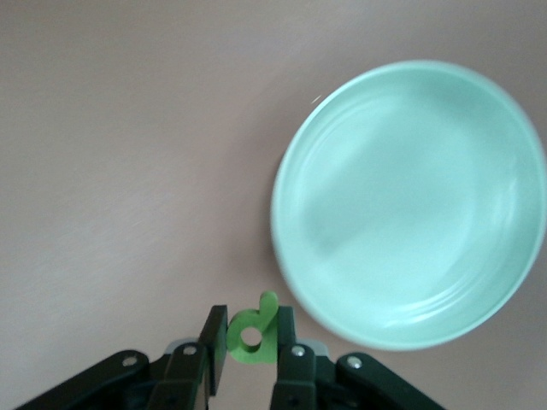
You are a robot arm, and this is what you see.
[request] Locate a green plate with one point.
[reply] 408,202
